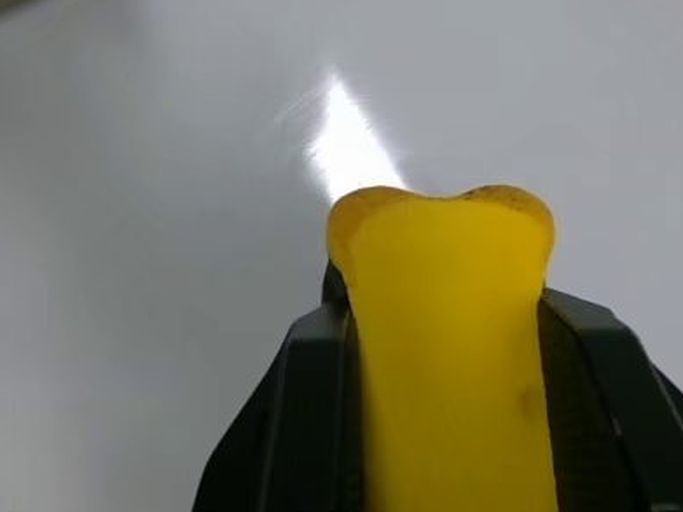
What distance is the spot at pixel (622, 418) from the camera at? A rough figure will do. Spell it out. Answer: seven centimetres
What distance is the spot at pixel (633, 476) from the camera at? A rough figure will do. Spell it out. Answer: six centimetres
What distance is the spot at pixel (376, 453) from the camera at? A rough figure will do. Spell it out. Answer: eight centimetres
What distance is the spot at pixel (68, 483) from the camera at? A rough figure will do. Spell it out. Answer: fourteen centimetres
